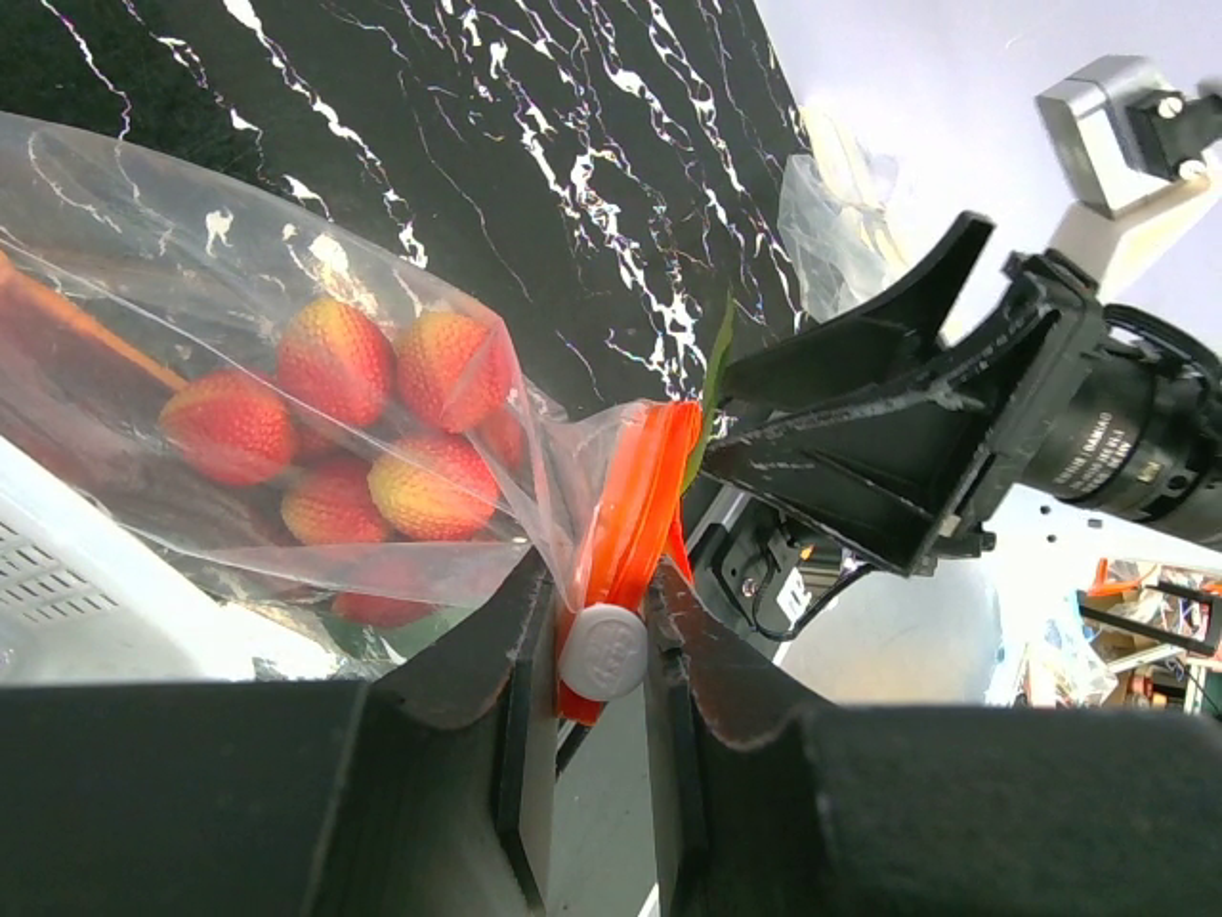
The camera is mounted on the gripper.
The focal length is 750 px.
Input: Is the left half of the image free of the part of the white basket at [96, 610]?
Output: no
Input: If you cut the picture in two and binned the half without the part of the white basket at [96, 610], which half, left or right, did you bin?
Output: right
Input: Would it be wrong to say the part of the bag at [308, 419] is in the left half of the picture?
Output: no
